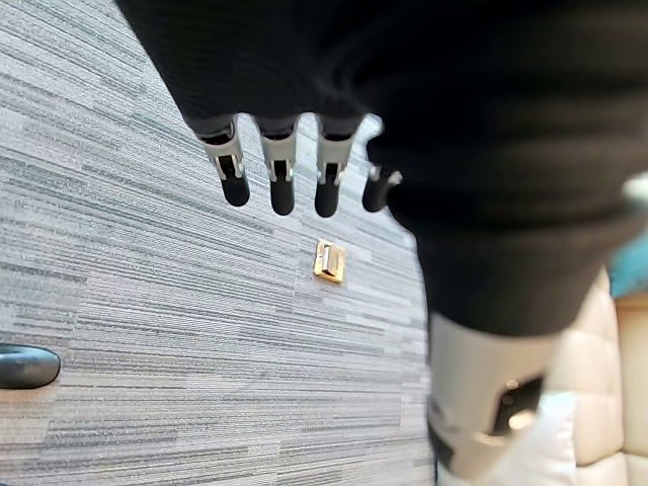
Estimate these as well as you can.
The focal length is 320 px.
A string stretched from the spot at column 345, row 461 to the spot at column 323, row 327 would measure 35.8 centimeters.
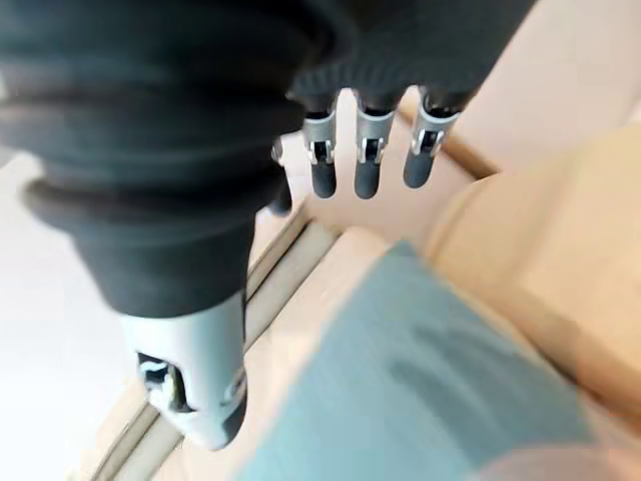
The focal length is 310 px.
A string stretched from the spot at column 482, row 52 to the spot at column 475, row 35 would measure 0.5 centimeters.
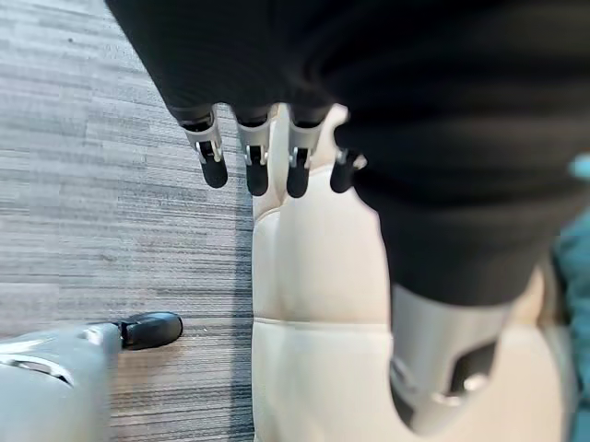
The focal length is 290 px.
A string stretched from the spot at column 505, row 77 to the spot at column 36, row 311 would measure 69.8 centimeters.
